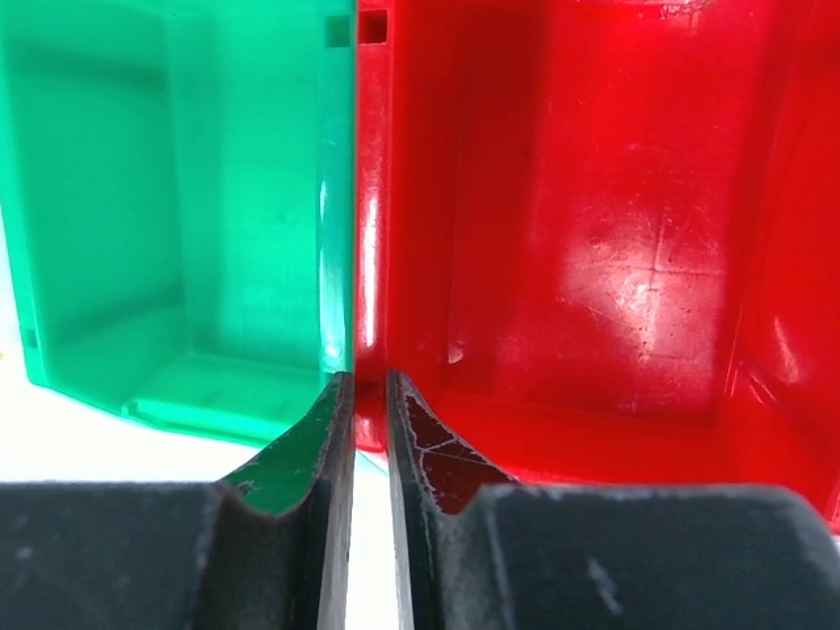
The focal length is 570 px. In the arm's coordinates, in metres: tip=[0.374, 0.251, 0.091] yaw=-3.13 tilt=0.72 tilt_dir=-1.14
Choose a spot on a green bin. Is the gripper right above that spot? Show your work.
Green bin: pixel (171, 104)
Spot straight below the gripper: (406, 344)
Error right in the picture ~ -0.115 m
Error up in the picture ~ 0.081 m
Picture right, in the arm's axes = (cos(yaw), sin(yaw)) = (cos(-3.13), sin(-3.13)) = (-1.000, -0.012)
Picture up, in the arm's axes = (-sin(yaw), cos(yaw)) = (0.012, -1.000)
Move = error right * picture right + error up * picture up = -0.115 * (-1.000, -0.012) + 0.081 * (0.012, -1.000) = (0.116, -0.080) m
Goal = tip + move = (0.374, 0.251) + (0.116, -0.080) = (0.490, 0.171) m
Length of the move = sqrt(0.116**2 + (-0.080)**2) = 0.141 m
Lined up (within 0.02 m)? 0.141 >= 0.02, so no
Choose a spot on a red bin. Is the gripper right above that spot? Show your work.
Red bin: pixel (646, 278)
Spot straight below the gripper: (406, 344)
Error right in the picture ~ 0.073 m
Error up in the picture ~ 0.018 m
Picture right, in the arm's axes = (cos(yaw), sin(yaw)) = (cos(-3.13), sin(-3.13)) = (-1.000, -0.012)
Picture up, in the arm's axes = (-sin(yaw), cos(yaw)) = (0.012, -1.000)
Move = error right * picture right + error up * picture up = 0.073 * (-1.000, -0.012) + 0.018 * (0.012, -1.000) = (-0.073, -0.019) m
Goal = tip + move = (0.374, 0.251) + (-0.073, -0.019) = (0.301, 0.232) m
Length of the move = sqrt((-0.073)**2 + (-0.019)**2) = 0.075 m
Lined up (within 0.02 m)? 0.075 >= 0.02, so no
